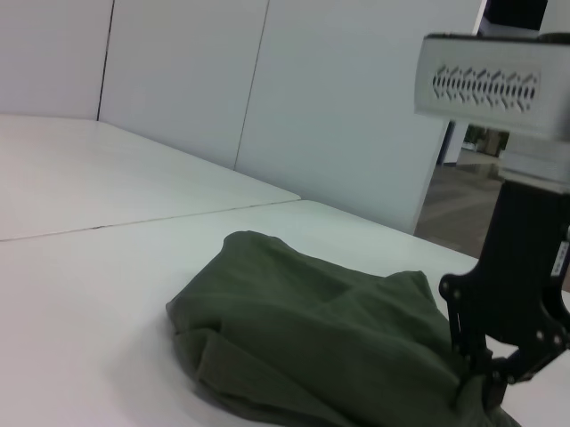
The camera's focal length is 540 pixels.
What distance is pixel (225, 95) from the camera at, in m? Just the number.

1.108

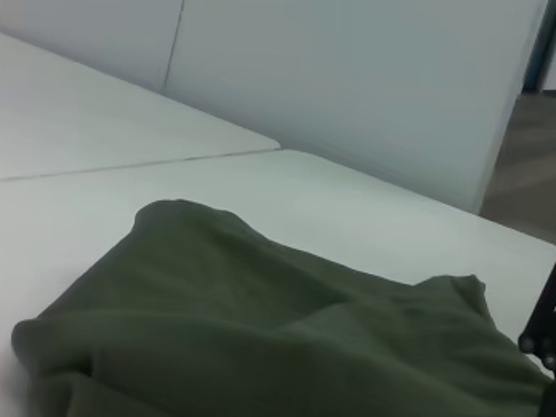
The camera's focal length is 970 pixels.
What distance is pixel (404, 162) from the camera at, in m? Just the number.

0.993

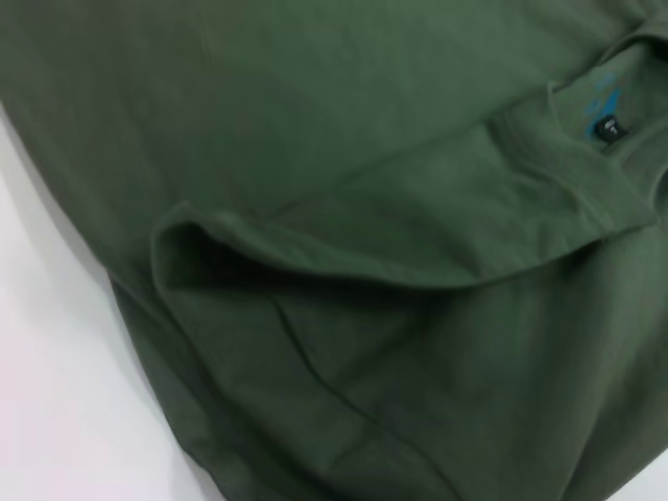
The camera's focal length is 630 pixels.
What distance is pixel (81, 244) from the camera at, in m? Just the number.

0.222

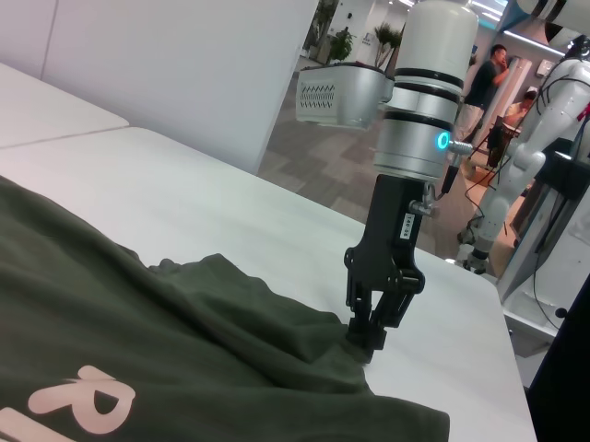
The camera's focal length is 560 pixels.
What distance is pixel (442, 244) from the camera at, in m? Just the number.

3.454

